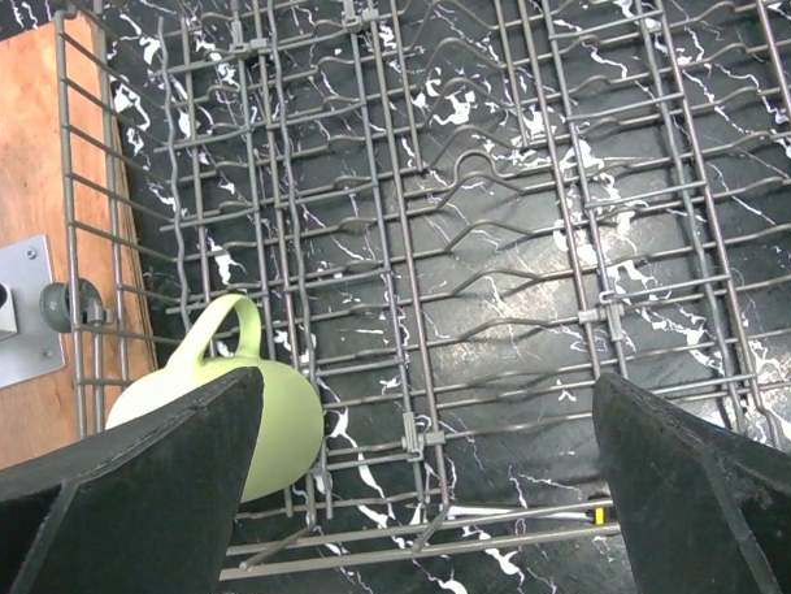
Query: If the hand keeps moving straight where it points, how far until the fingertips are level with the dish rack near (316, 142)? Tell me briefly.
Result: Close to 10.2 inches.
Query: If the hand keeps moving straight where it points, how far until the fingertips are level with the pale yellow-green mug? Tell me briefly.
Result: Close to 2.4 inches.
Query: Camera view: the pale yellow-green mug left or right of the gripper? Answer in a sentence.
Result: Pretty sure it's left.
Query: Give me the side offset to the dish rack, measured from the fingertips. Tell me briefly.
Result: 3.1 inches to the left, more or less.
